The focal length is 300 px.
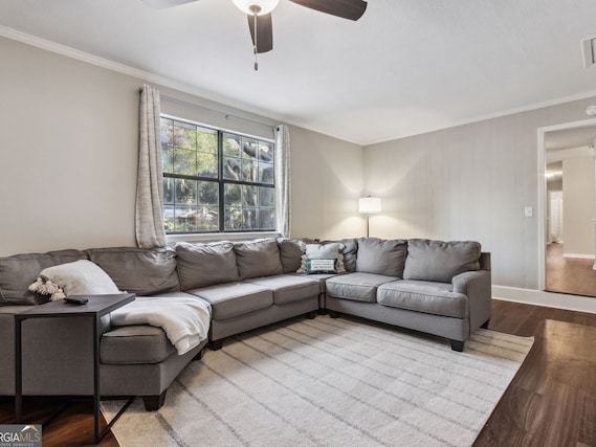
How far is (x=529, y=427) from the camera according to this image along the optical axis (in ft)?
4.89

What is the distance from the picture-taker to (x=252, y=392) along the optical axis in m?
1.88

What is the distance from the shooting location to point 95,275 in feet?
6.85

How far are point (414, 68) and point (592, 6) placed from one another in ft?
4.11

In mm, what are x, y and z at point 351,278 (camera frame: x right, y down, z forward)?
(590, 607, 3245)

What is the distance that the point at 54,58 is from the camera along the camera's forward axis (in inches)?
103

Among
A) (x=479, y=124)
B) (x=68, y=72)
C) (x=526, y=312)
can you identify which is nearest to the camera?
(x=68, y=72)

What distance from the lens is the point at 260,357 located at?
2364 millimetres

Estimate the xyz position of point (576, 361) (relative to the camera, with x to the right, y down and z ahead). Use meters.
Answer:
(2.10, 1.04, 2.17)

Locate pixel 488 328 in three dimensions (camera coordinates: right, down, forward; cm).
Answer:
(190, 104, 289)

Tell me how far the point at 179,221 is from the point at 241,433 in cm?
238

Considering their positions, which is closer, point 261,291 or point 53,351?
point 53,351

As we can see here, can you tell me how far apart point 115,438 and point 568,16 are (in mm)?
3826

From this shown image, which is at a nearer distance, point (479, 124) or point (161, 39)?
point (161, 39)

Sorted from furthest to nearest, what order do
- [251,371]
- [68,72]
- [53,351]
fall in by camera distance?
[68,72] → [251,371] → [53,351]

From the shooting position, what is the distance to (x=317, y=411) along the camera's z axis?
1666 mm

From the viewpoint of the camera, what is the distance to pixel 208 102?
11.7 feet

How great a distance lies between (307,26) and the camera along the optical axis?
89.3 inches

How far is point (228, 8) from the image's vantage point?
6.90 ft

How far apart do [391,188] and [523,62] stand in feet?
9.03

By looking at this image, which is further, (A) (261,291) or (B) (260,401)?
(A) (261,291)

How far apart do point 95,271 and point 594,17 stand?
13.0 ft

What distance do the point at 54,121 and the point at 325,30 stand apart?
2.35m
